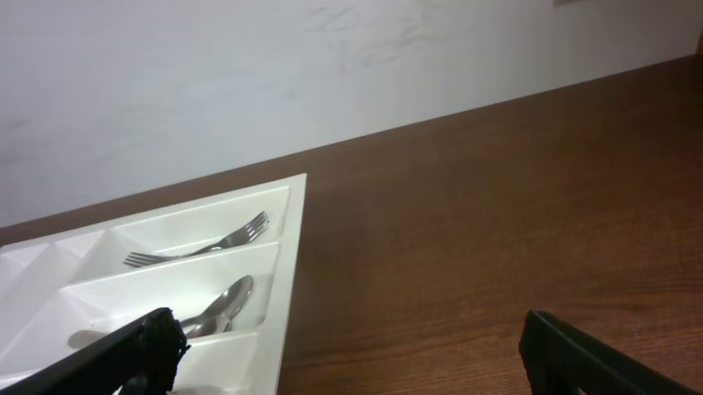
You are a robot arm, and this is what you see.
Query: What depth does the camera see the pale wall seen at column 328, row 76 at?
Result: 56.4 cm
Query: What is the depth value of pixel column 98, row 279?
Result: 36.9 cm
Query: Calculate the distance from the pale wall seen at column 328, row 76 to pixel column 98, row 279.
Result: 41.0 cm
